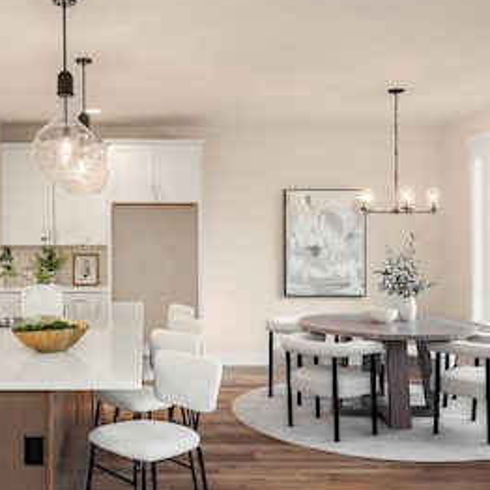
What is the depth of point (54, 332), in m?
3.15
